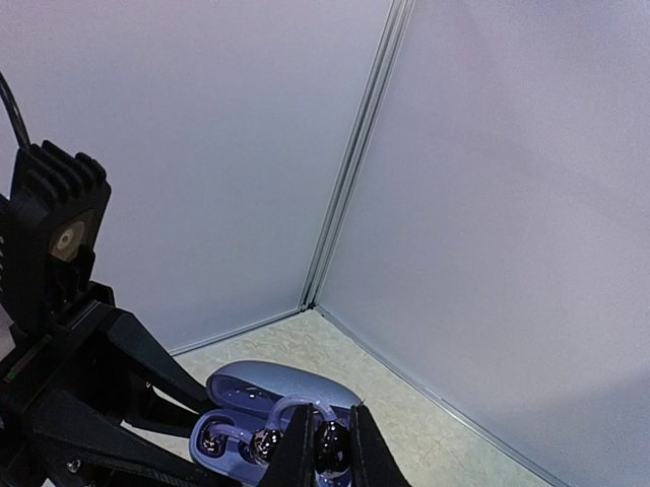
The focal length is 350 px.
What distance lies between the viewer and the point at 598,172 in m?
0.433

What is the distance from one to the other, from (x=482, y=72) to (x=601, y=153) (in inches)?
10.10

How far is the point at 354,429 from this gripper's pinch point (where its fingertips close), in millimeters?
18

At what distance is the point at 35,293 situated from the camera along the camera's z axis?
7.3 centimetres

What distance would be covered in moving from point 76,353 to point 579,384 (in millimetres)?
700

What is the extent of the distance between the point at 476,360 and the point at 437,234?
0.864 feet

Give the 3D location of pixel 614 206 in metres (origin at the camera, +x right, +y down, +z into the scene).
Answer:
(0.464, -0.057, 0.421)

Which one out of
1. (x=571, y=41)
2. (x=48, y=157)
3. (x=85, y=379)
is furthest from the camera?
(x=571, y=41)

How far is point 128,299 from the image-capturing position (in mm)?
510

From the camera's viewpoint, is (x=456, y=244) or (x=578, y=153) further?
(x=456, y=244)

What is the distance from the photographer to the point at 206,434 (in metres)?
0.105

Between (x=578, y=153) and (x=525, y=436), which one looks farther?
(x=525, y=436)

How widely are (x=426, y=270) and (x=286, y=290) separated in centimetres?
33.7

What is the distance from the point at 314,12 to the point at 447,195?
40.7 centimetres

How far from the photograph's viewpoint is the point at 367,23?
582 millimetres

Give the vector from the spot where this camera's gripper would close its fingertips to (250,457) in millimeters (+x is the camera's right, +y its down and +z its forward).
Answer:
(-28, 22, 10)

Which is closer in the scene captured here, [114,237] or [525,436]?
[114,237]

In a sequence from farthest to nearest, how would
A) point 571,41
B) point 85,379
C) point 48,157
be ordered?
point 571,41
point 85,379
point 48,157

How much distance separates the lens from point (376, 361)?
0.723 m

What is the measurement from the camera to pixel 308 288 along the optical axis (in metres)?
0.873

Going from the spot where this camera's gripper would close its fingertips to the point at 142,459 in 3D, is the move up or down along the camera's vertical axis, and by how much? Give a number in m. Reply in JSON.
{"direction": "down", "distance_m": 0.019}

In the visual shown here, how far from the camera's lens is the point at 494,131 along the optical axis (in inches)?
21.42

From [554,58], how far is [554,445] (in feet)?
2.378

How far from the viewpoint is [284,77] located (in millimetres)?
527

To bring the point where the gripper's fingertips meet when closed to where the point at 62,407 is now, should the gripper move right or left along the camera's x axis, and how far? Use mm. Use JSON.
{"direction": "left", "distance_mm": 89}

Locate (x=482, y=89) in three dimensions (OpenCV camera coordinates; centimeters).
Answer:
(28.4, -27.6, 54.3)

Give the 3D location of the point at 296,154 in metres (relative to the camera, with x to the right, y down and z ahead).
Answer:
(-0.057, -0.164, 0.635)
